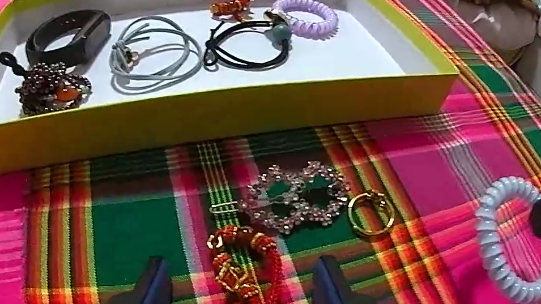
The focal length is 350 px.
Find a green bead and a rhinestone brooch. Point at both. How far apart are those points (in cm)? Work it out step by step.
Green bead: pixel (278, 34), depth ≈ 21.3 cm
Rhinestone brooch: pixel (297, 201), depth ≈ 14.1 cm
Difference in the image plane ≈ 10.2 cm
Depth difference = 21.3 − 14.1 = 7.2 cm
Total distance = √(difference in the image plane² + depth difference²) = √(10.2² + 7.2²) = 12.5 cm
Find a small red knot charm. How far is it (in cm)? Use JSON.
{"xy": [234, 3], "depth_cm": 23.1}
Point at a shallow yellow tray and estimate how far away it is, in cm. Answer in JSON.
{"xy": [189, 119], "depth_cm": 14.9}
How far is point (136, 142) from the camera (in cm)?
15.2
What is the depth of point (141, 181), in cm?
15.0
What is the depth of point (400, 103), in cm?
17.7
